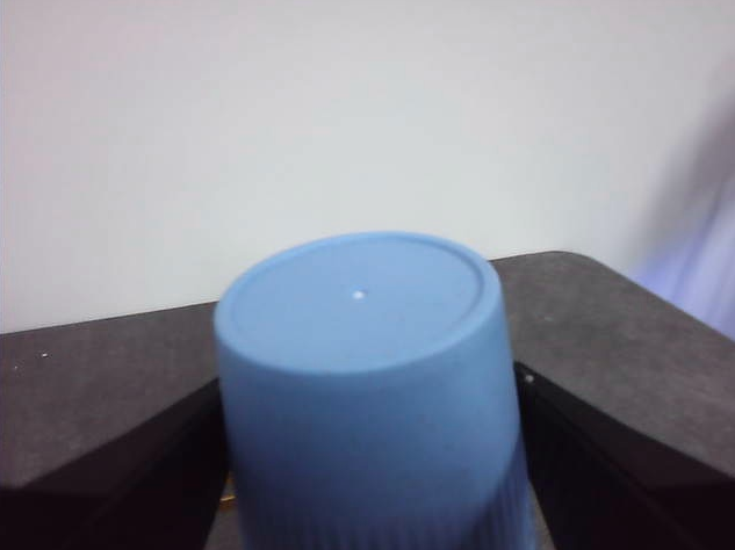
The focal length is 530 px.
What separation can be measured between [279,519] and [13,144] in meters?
0.568

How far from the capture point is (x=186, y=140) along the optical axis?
1.883ft

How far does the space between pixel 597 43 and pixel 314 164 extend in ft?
1.329

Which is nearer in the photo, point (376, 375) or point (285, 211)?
point (376, 375)

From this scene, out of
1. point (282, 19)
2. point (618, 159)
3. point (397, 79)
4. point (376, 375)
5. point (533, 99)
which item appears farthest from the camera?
point (618, 159)

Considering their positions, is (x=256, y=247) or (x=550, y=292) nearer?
(x=256, y=247)

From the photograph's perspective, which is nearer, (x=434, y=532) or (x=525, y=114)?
(x=434, y=532)

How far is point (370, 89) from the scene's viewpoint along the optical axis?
2.019 ft

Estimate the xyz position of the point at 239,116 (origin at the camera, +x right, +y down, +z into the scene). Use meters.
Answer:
(-0.140, -0.174, 0.581)

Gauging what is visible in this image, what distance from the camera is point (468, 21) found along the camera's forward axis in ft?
2.032

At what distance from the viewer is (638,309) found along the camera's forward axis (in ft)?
2.283

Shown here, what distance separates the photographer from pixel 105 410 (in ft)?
1.695

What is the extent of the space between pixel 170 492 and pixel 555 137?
28.95 inches

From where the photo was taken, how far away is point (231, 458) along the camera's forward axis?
0.107m

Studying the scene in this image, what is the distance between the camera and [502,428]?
0.101 meters

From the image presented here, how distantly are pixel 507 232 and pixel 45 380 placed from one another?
0.608 metres

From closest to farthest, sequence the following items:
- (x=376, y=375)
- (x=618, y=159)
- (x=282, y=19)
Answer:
(x=376, y=375), (x=282, y=19), (x=618, y=159)

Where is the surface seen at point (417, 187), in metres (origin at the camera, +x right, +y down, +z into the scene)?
(0.066, -0.115, 0.690)

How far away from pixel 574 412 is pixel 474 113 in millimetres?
623

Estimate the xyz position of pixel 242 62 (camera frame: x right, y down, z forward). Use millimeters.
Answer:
(-132, -224, 559)

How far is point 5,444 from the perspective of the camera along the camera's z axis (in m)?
0.474

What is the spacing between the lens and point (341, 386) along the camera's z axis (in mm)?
84

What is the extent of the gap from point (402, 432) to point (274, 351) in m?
0.025
